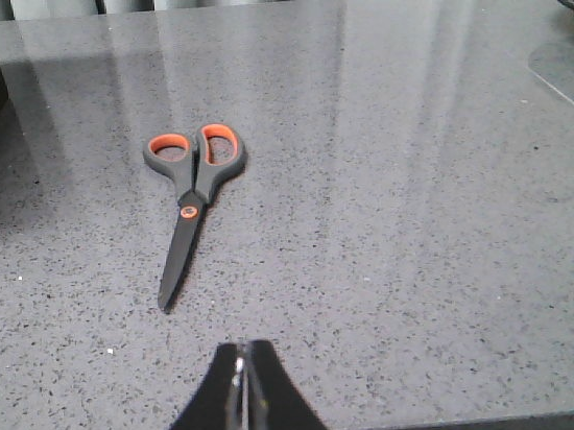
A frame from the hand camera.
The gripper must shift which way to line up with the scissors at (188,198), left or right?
Left
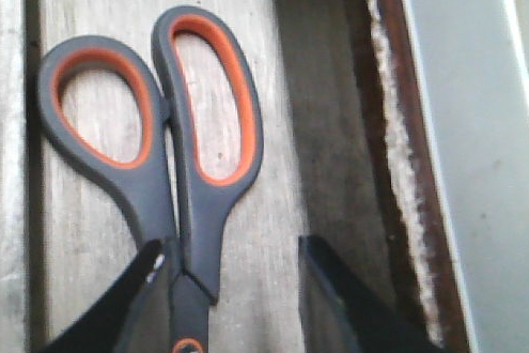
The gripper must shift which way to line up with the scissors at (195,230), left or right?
Left
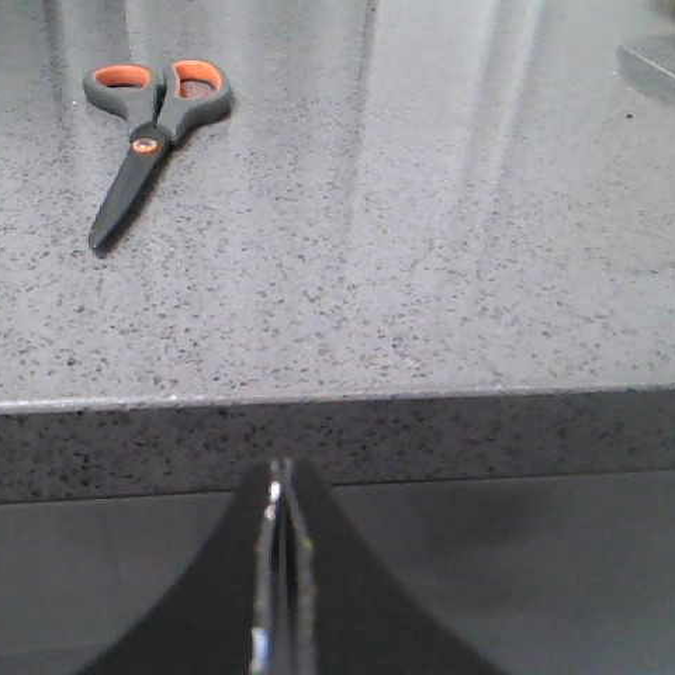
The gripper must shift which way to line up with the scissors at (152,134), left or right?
Left
